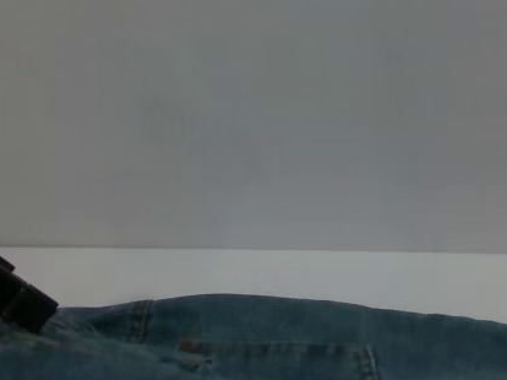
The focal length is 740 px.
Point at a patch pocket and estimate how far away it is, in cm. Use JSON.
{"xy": [256, 365], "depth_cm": 38.4}
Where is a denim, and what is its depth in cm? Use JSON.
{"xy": [221, 342], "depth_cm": 40.7}
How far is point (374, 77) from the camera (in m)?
0.485
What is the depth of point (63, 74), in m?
0.559
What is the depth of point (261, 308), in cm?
43.1
